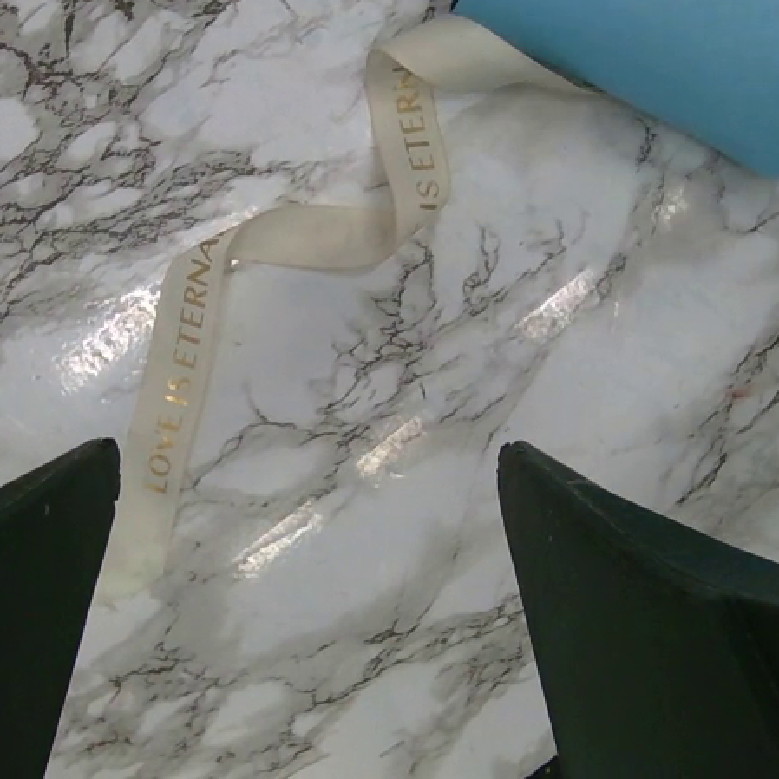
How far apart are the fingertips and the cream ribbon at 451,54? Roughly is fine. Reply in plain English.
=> The cream ribbon at 451,54 is located 177 millimetres from the end effector's fingertips.
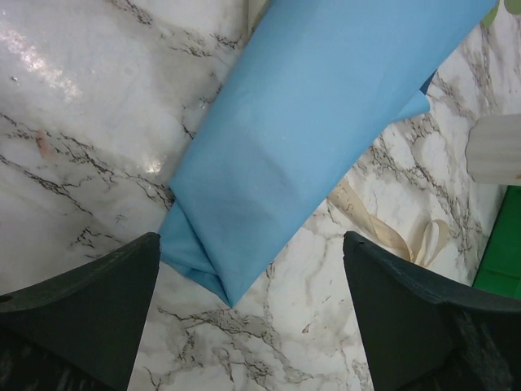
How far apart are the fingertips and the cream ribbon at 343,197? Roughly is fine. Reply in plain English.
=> The cream ribbon at 343,197 is located 129 millimetres from the end effector's fingertips.
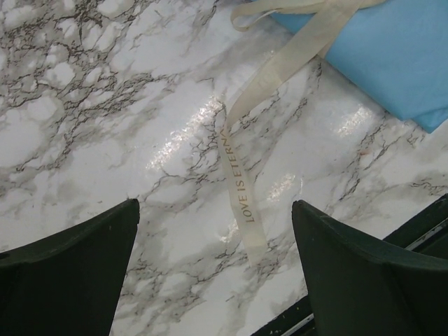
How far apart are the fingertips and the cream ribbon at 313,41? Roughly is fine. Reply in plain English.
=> The cream ribbon at 313,41 is located 175 millimetres from the end effector's fingertips.
